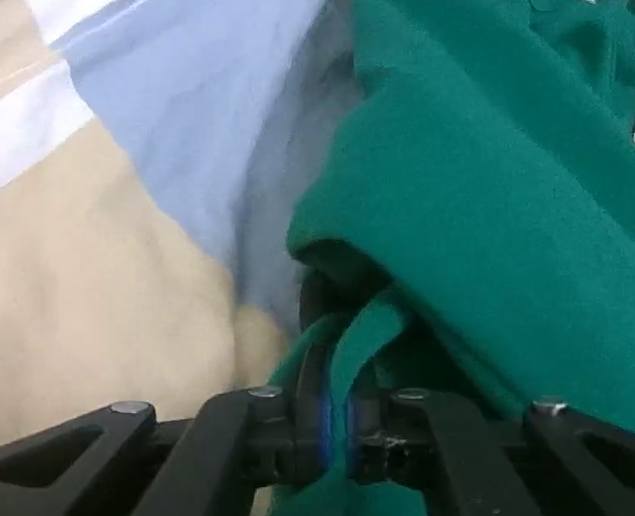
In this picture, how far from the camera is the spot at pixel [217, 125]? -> 10.0 in
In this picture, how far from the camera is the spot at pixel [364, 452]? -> 4.1 in
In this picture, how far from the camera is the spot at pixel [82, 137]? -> 9.1 in
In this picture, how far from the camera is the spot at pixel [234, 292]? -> 8.7 in
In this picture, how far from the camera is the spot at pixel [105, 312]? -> 7.8 in
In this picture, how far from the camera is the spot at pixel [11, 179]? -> 8.2 in
